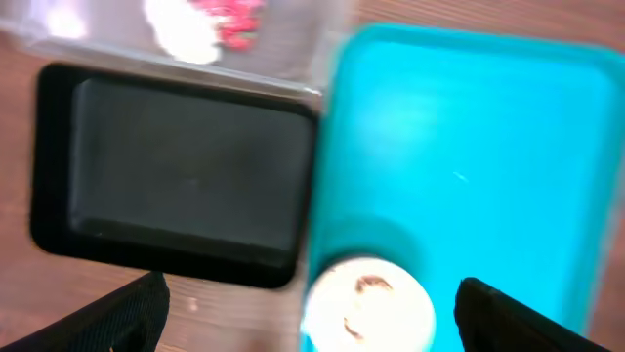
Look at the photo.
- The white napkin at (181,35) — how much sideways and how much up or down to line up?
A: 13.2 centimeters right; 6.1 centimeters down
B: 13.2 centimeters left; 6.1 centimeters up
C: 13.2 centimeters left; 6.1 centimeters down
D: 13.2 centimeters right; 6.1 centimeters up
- B
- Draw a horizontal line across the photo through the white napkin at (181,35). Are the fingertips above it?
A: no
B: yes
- A
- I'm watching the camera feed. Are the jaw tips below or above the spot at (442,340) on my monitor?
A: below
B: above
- B
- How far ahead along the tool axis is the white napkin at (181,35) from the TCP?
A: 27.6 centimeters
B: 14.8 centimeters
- A
